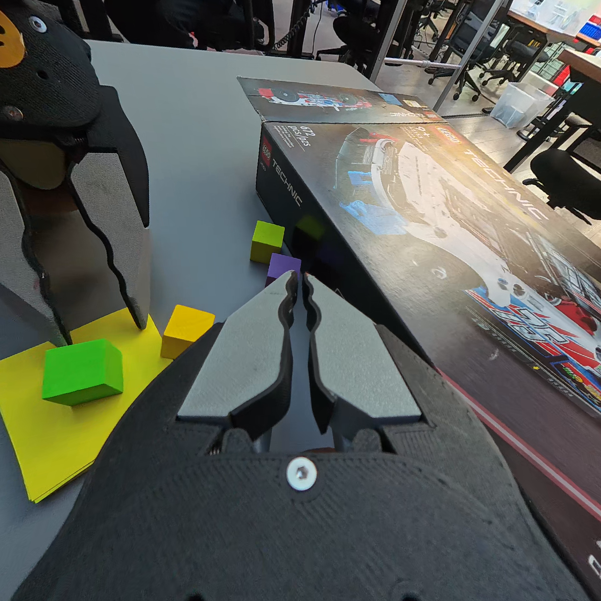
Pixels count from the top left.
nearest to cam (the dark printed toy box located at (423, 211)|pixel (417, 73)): The dark printed toy box located at (423, 211).
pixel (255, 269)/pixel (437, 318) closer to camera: Pixel (437, 318).
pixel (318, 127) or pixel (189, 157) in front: Pixel (318, 127).
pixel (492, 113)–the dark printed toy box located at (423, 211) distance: 168.5 inches.
